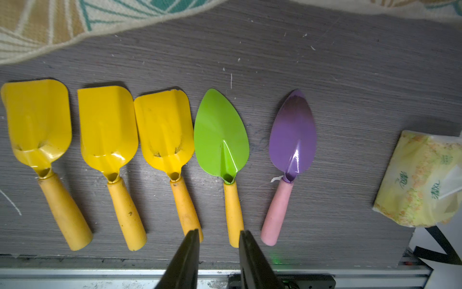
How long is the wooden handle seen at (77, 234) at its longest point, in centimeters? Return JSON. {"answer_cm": 10}
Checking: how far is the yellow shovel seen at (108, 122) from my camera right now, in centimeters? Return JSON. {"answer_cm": 18}
